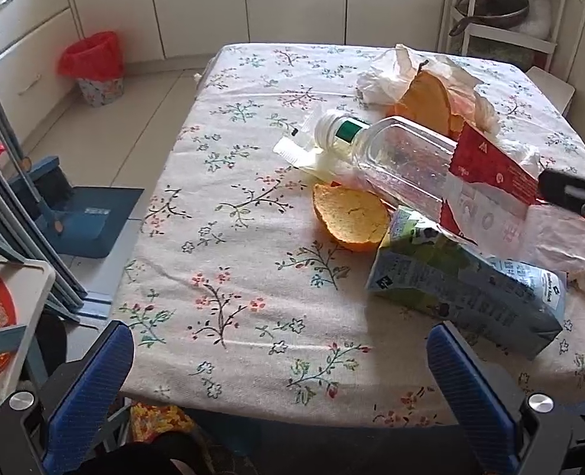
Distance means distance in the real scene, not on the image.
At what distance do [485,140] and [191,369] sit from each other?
0.225 m

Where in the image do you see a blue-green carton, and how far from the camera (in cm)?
(464, 282), 19.2 cm

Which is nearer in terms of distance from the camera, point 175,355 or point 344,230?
point 175,355

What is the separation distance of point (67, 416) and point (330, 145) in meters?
0.278

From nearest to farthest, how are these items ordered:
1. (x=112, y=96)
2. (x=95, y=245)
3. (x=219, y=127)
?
(x=219, y=127), (x=95, y=245), (x=112, y=96)

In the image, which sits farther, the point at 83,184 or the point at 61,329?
the point at 83,184

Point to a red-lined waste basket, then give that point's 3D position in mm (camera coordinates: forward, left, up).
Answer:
[94,66], at (1107, 737, 636)

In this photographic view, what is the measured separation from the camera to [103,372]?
0.087 m

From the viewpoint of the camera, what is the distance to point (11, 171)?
56.8 centimetres

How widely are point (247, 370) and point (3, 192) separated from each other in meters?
0.540

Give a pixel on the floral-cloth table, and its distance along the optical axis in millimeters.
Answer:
(233,217), 282 millimeters

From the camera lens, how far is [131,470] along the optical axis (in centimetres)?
31.3

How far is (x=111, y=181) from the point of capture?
96.3 cm

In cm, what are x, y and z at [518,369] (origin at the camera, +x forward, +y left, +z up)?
(19.3, -14.7, -8.7)

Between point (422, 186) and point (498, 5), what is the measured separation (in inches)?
43.75

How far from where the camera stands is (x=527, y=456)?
0.050 m

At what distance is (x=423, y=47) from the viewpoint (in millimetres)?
1209

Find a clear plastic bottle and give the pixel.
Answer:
[398,158]

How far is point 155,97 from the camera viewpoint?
125.3 centimetres

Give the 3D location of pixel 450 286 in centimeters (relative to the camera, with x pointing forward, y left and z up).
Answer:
(20.1, -9.4, -2.9)

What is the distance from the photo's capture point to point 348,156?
286 mm
